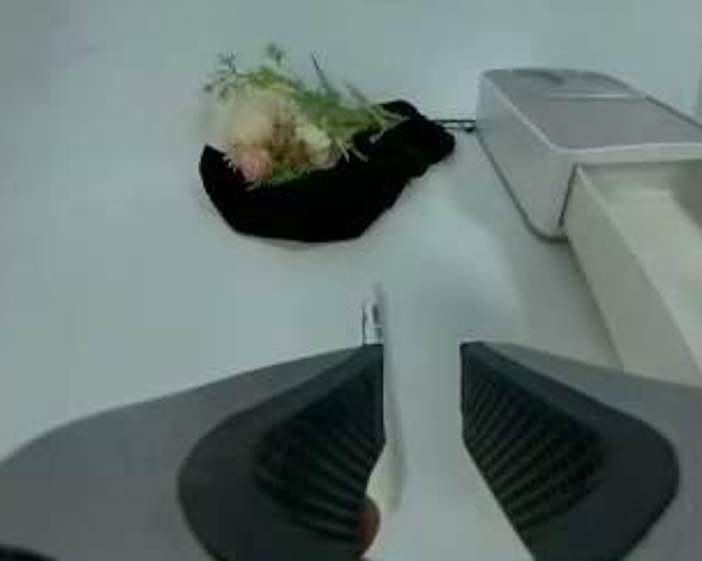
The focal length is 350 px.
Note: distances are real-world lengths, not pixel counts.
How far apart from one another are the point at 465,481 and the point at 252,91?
345 millimetres

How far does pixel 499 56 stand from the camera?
460 millimetres

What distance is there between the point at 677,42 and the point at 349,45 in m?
1.20

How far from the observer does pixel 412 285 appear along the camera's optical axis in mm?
256

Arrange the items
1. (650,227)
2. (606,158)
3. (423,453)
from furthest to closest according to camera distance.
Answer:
1. (650,227)
2. (606,158)
3. (423,453)

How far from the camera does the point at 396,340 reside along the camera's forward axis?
22.7 centimetres

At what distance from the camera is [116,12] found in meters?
0.26

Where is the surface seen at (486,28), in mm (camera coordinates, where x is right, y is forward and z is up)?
(202, 419, 387)

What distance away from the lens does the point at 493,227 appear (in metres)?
0.29

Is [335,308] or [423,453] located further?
[335,308]

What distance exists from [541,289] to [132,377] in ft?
0.93

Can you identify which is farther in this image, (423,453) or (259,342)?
(259,342)

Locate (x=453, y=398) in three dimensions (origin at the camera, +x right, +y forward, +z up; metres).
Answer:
(0.055, 0.195, -0.068)

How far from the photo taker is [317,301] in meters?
0.26

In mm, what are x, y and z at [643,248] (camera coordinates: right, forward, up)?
(232, 223, 13)

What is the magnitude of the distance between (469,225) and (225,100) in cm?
26.9

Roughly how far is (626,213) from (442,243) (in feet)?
0.56

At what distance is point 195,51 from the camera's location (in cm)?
31.8

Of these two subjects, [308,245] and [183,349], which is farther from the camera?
[308,245]

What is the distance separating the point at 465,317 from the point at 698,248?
0.22 meters

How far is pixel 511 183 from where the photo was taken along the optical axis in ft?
1.01

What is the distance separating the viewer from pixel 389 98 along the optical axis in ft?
1.45

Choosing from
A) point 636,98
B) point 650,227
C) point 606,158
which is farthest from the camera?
point 636,98
